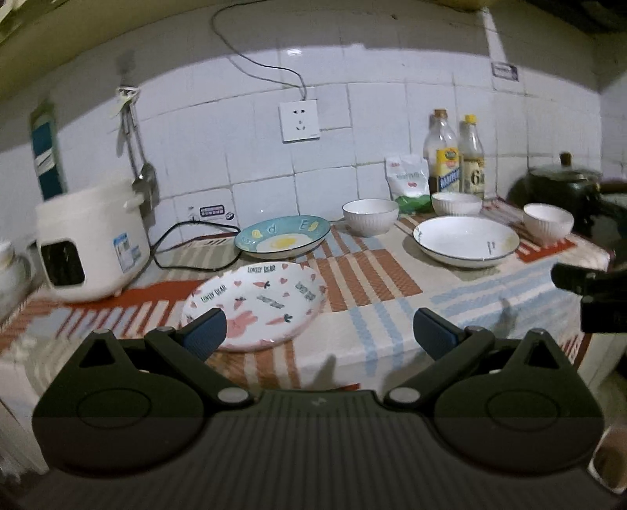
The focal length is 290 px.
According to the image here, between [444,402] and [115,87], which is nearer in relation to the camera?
[444,402]

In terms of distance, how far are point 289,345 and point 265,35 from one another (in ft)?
2.09

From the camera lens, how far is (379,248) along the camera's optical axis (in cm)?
53.9

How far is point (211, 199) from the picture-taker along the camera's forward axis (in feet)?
2.18

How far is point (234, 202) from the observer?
2.215 feet

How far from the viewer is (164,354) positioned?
0.08 m

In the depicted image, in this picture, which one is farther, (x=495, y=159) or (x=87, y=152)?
(x=495, y=159)

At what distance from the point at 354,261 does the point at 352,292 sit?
95 millimetres

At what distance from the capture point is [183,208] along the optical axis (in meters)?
0.66

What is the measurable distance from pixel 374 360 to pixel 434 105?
644 millimetres

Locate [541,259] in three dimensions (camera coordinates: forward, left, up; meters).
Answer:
(0.401, -0.397, -0.033)

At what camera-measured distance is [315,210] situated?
71.2 cm

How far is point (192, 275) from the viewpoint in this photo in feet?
1.70

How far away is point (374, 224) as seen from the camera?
56.1cm

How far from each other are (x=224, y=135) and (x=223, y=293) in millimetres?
379

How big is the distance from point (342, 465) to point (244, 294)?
40.6 cm

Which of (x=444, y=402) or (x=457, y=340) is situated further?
(x=457, y=340)

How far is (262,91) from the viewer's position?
59.3 centimetres

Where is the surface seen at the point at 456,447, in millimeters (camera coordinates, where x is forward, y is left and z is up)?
(39, -26, -38)

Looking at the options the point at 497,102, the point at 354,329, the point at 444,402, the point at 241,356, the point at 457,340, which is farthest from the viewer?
the point at 497,102

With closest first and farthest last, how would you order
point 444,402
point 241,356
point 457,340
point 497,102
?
point 444,402 → point 457,340 → point 241,356 → point 497,102

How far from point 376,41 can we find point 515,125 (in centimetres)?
50.2

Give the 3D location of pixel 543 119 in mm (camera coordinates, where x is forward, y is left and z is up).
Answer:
(698, -768, 409)
